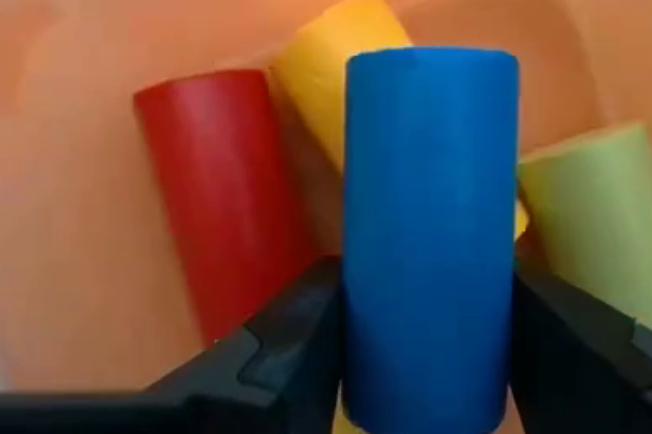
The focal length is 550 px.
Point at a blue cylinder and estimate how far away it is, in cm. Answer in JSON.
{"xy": [431, 93], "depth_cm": 7.8}
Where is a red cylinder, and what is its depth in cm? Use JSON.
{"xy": [244, 240], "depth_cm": 11.6}
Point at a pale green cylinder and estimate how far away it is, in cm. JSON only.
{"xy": [603, 217], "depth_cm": 10.3}
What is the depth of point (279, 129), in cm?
13.8
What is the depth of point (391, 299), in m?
0.080
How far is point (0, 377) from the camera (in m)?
0.150
